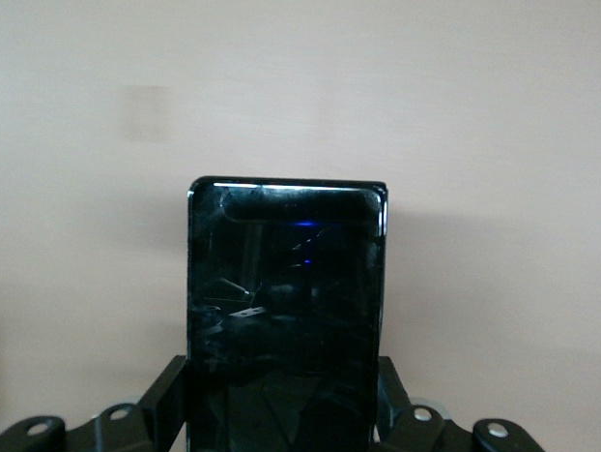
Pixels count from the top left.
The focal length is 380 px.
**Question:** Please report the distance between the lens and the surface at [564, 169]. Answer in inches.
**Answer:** Approximately 8.0 inches

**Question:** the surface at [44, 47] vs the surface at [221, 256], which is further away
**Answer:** The surface at [44, 47]

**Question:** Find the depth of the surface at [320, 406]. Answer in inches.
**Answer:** Approximately 5.2 inches

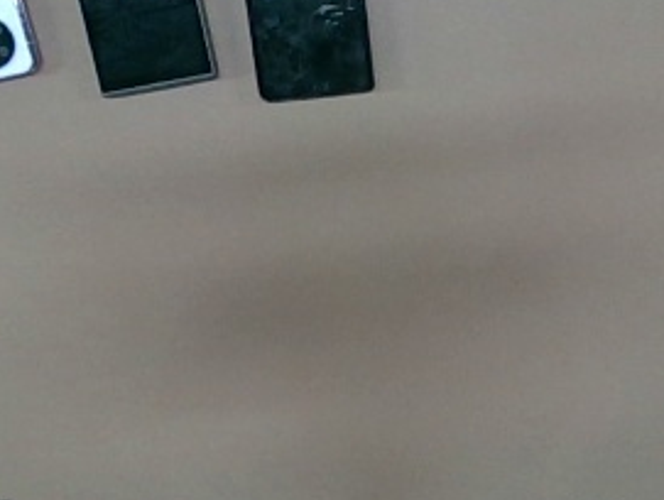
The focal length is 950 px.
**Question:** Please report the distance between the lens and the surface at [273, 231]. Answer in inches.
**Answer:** Approximately 24.6 inches

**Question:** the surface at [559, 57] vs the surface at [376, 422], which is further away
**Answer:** The surface at [376, 422]

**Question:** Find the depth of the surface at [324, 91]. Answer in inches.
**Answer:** Approximately 23.0 inches

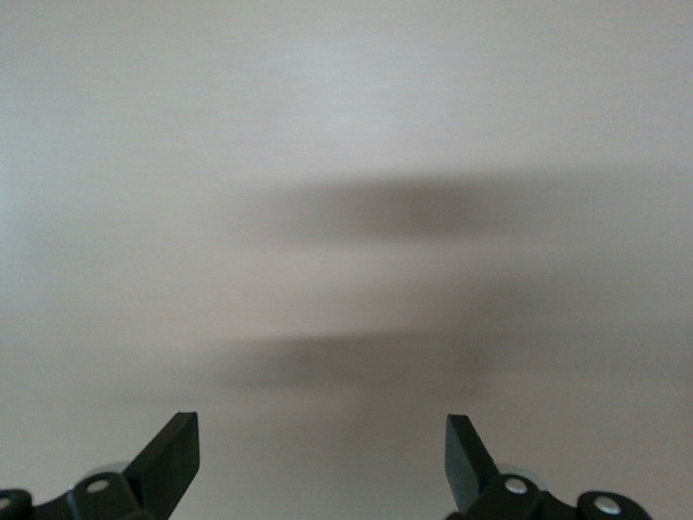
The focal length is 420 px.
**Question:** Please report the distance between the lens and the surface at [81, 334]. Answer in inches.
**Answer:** Approximately 9.7 inches

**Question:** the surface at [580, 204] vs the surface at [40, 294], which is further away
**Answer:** The surface at [40, 294]

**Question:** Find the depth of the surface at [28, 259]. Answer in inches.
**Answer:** Approximately 9.3 inches

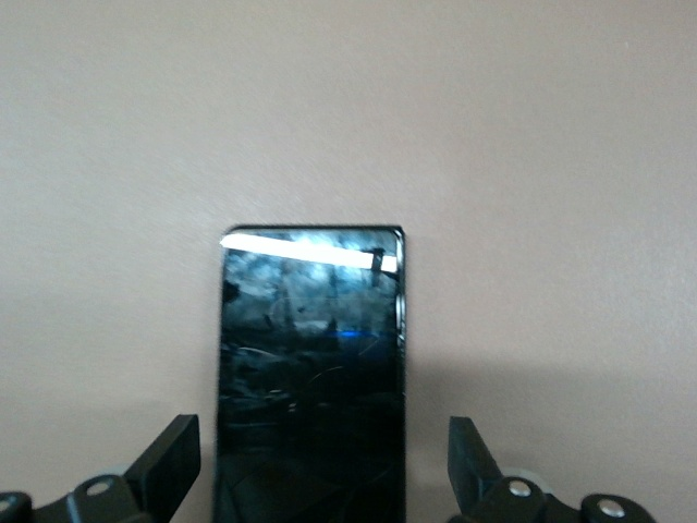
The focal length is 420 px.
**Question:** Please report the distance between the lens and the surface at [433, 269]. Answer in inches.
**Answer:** Approximately 6.8 inches

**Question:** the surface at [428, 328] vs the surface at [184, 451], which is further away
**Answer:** The surface at [428, 328]

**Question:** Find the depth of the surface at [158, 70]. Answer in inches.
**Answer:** Approximately 7.0 inches

